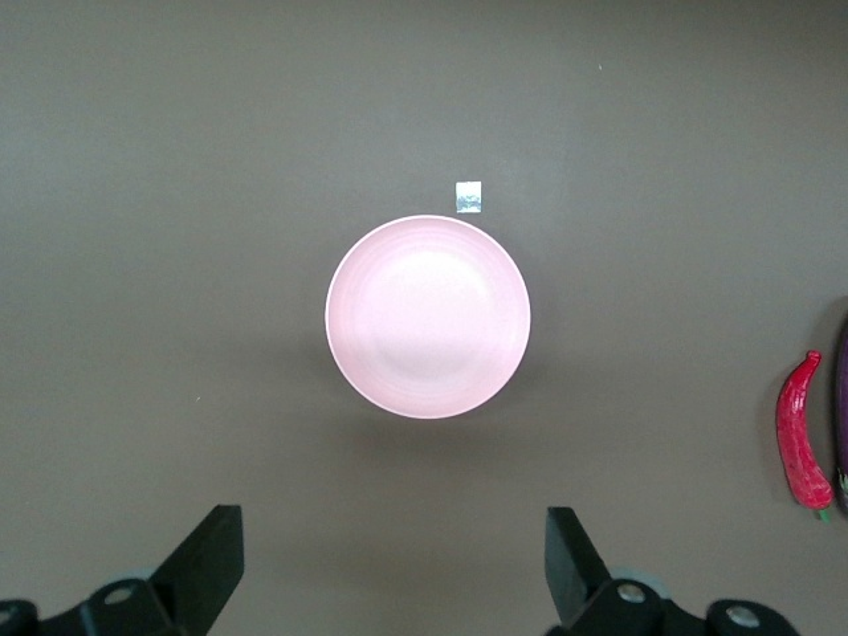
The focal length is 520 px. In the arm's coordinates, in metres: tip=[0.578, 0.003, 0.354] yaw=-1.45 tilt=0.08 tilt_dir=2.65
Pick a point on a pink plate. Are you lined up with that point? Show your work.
Pink plate: at (428, 314)
Spot straight below the gripper: (433, 332)
Offset right in the image: about -0.004 m
Offset up in the image: about 0.018 m
Image right, in the arm's axes = (cos(yaw), sin(yaw)) = (cos(-1.45), sin(-1.45)) = (0.121, -0.993)
Image up, in the arm's axes = (-sin(yaw), cos(yaw)) = (0.993, 0.121)
Move = offset right * image right + offset up * image up = -0.004 * (0.121, -0.993) + 0.018 * (0.993, 0.121) = (0.017, 0.006) m
Target = tip + move = (0.578, 0.003) + (0.017, 0.006) = (0.595, 0.009) m
Length of the move = sqrt(0.017^2 + 0.006^2) = 0.018 m
Lined up (within 0.02 m)? 0.018 < 0.02, so yes
